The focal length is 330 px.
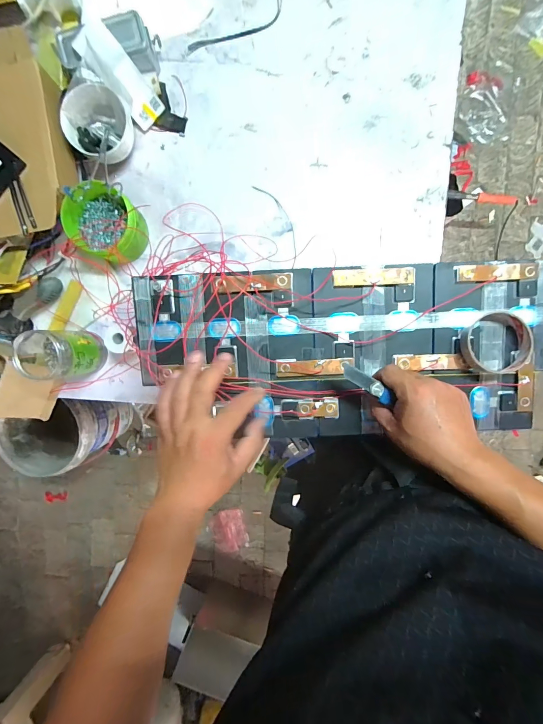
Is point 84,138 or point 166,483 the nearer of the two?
point 166,483

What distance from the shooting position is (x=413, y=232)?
2.026ft

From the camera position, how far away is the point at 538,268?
0.40 meters

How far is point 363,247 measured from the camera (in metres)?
0.63

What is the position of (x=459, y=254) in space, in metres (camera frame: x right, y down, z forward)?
(0.769, -0.431, 1.308)

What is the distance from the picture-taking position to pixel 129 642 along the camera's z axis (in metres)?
0.31

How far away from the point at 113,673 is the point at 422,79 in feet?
3.13

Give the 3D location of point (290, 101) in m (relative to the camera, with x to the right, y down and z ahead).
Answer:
(0.039, -0.481, 0.633)

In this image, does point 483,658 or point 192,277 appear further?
point 192,277

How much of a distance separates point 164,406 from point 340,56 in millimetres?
699

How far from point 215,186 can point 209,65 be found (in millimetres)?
210

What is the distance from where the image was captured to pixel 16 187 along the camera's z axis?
22.67 inches

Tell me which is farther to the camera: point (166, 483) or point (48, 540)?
point (48, 540)

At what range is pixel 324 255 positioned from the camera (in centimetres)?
63.2

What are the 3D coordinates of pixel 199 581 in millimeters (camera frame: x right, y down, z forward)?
(-320, 997, 1435)

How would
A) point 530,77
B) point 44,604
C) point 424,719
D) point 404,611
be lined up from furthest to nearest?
point 44,604 → point 530,77 → point 404,611 → point 424,719

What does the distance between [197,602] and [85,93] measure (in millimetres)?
1718

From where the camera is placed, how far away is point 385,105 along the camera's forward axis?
618 millimetres

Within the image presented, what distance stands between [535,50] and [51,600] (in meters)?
3.07

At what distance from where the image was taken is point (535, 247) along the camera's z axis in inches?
49.77

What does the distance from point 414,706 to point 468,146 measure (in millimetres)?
1663

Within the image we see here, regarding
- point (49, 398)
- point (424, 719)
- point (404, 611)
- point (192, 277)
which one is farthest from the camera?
point (49, 398)

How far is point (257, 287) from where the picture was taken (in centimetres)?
43.5
